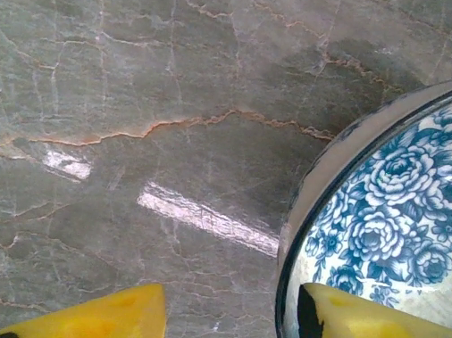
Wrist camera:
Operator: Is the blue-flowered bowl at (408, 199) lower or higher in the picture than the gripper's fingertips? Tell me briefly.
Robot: The blue-flowered bowl at (408, 199) is higher in the picture.
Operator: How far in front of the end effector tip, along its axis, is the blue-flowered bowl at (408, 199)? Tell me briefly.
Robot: The blue-flowered bowl at (408, 199): 5 cm.
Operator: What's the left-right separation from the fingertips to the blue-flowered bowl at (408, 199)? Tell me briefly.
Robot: Close to 7 cm right.
